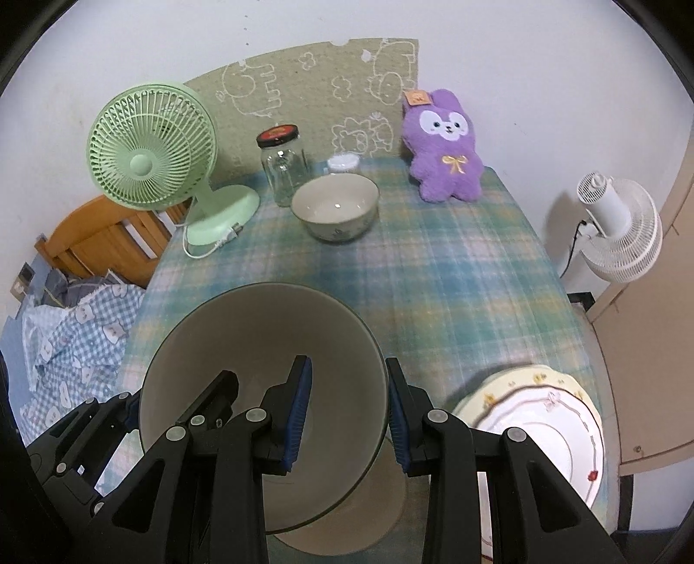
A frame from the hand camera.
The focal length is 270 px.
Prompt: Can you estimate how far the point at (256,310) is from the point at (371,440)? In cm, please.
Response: About 9.3 cm.

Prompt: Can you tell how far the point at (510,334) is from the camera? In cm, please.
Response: I'd say 28.4 cm.

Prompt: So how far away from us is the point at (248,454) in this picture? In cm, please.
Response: Estimated at 6.0 cm.

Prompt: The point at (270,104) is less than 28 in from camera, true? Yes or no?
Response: yes

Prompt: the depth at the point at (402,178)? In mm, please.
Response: 484 mm or so.

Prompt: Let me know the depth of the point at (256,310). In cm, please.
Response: The camera is 14.5 cm from the point at (256,310).

